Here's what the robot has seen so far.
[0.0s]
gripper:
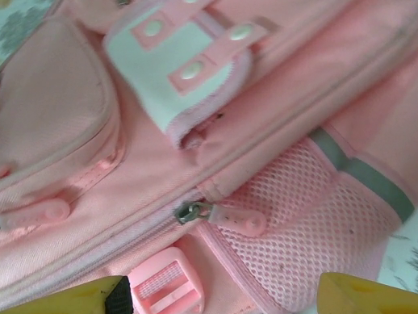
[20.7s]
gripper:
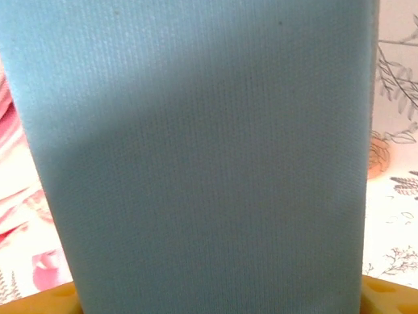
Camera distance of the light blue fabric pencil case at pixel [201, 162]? 5.5 cm
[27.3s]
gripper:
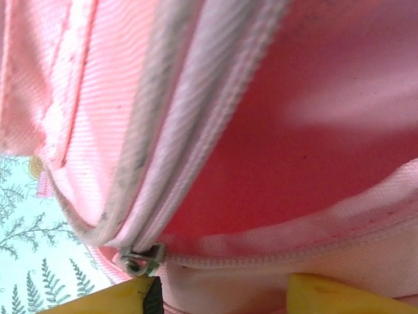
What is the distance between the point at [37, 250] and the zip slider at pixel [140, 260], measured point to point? 23.6 cm
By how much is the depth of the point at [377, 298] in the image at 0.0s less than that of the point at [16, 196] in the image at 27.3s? 23.2 cm
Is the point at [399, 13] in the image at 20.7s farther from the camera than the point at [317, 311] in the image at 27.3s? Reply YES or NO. YES
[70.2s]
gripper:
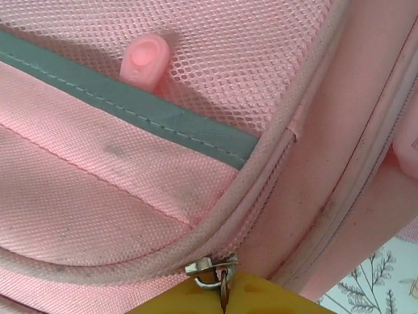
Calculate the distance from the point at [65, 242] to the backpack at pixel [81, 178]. 1.9 cm
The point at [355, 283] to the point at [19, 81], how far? 20.6 cm
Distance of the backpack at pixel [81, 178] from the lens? 9.2 cm
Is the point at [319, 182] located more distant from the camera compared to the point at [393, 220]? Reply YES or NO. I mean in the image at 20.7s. NO
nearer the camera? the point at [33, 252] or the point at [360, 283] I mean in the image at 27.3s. the point at [360, 283]
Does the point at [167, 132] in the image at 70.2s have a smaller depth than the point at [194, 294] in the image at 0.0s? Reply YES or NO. YES
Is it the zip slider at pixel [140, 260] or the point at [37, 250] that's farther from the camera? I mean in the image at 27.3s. the point at [37, 250]
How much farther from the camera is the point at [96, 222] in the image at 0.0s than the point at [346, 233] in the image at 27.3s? 6.7 cm
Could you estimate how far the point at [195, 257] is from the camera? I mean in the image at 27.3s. 9.3 cm
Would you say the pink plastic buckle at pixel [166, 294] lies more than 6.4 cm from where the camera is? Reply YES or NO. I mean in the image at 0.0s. YES
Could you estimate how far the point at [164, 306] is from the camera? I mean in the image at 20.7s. 6.1 cm
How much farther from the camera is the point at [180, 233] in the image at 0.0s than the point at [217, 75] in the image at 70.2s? 6.8 cm
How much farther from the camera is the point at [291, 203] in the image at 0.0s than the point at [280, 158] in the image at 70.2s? 7.0 cm
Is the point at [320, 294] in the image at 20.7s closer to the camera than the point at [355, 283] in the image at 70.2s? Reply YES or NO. YES
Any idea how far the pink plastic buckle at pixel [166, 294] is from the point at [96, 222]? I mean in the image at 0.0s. 5.0 cm
